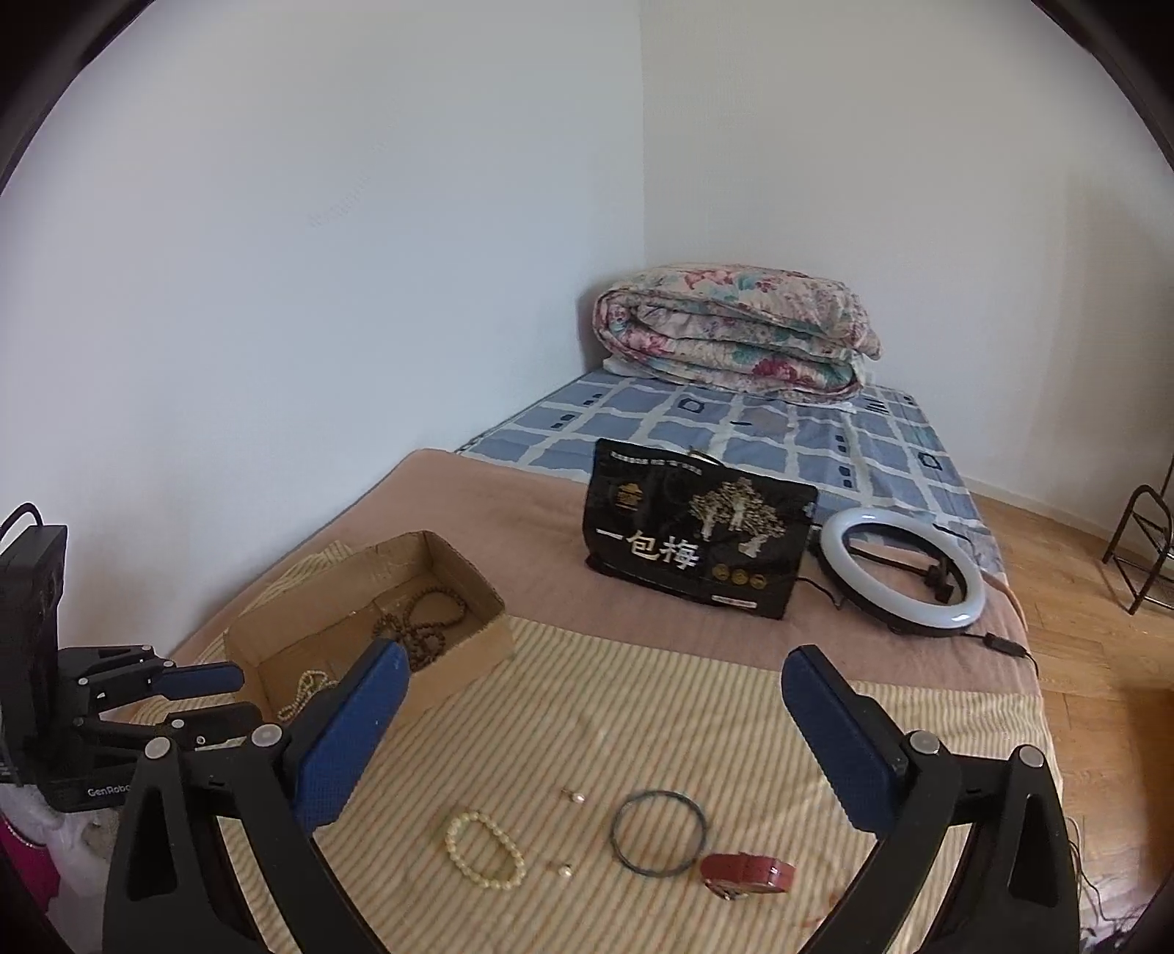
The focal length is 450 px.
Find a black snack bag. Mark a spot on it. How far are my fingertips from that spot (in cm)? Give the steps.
Where the fingertips would meet: pixel (593, 634), depth ~ 12.9 cm
Black snack bag: pixel (690, 528), depth ~ 45.5 cm
Forward = object depth - fingertip depth = 45.5 - 12.9 = 32.6 cm
Right of the fingertips ~ 10.3 cm
Down from the fingertips ~ -1.8 cm
Distance = sqrt(forward**2 + right**2 + down**2) = sqrt(32.6**2 + 10.3**2 + (-1.8)**2) = 34.2 cm
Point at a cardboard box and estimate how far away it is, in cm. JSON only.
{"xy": [320, 624], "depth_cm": 41.3}
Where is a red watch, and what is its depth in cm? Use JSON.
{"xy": [731, 875], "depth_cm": 19.7}
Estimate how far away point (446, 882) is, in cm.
22.6
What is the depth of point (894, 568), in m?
0.493
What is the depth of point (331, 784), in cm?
6.2
